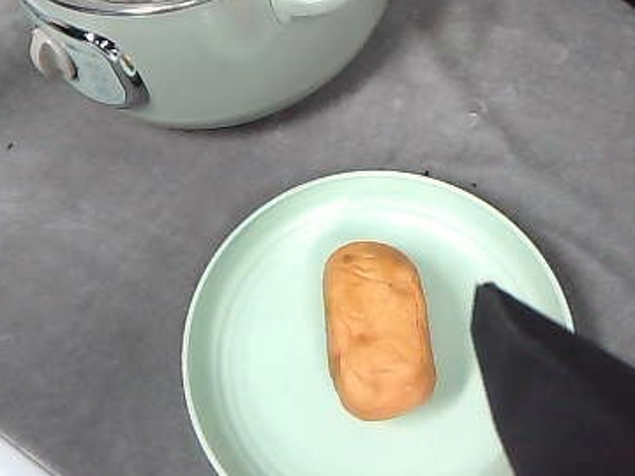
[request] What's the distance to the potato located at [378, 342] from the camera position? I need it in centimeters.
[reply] About 38.7 cm.
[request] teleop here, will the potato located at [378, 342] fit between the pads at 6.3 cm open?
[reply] Yes.
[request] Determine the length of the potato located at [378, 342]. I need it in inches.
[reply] About 3.5 in.
